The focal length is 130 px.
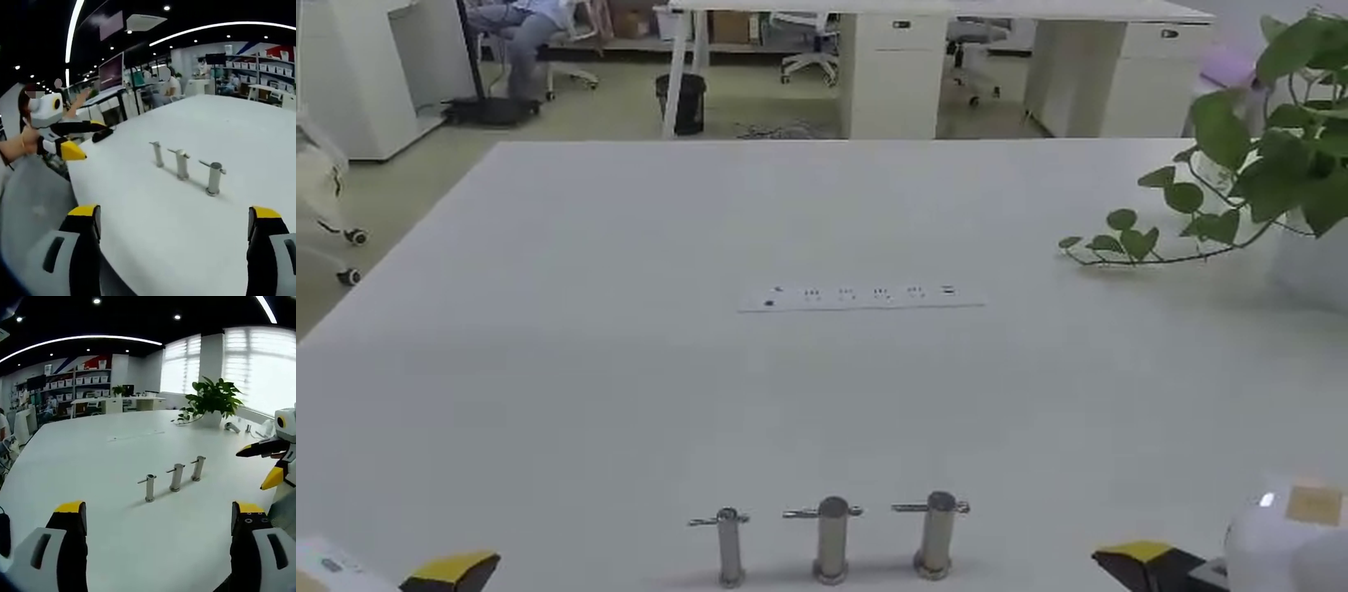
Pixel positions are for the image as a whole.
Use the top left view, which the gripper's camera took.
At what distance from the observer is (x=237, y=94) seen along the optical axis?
3599mm

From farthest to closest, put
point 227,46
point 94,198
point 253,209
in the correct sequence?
point 227,46, point 94,198, point 253,209

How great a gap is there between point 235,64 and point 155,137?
5416 mm

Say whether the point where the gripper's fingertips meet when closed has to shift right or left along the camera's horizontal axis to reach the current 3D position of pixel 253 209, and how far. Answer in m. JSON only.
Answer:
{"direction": "right", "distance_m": 0.056}

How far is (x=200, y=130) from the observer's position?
17.19 inches

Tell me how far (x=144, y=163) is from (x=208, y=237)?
235mm

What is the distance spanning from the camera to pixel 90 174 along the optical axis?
1.143ft

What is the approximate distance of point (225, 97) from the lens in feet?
2.956

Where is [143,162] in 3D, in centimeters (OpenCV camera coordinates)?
(-1.3, 3.8, 34.4)

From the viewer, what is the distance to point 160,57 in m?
4.855

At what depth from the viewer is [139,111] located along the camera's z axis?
211.7 cm

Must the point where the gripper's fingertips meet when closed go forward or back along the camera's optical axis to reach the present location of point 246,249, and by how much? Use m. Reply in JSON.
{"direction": "back", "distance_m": 0.023}

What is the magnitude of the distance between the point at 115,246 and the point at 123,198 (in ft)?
0.341

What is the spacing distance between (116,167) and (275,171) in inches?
16.21

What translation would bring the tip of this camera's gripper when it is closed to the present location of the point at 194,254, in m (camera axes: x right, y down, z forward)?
(0.030, 0.083, 0.004)

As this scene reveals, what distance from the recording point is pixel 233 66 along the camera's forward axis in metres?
3.546

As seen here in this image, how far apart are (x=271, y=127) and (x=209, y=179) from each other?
1.427ft

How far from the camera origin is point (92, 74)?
4595mm

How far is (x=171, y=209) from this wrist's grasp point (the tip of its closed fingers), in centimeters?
9.3

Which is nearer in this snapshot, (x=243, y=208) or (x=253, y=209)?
(x=253, y=209)

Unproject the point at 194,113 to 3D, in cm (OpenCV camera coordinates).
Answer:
(22.9, -18.0, 62.1)

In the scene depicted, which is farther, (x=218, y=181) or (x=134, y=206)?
(x=134, y=206)

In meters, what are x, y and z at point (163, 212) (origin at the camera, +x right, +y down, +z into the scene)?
(0.023, 0.110, 0.203)

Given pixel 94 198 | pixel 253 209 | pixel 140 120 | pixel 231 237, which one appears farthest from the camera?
pixel 140 120

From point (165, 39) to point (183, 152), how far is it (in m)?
6.062

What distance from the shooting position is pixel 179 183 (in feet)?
0.822

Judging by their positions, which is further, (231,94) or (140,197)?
(231,94)
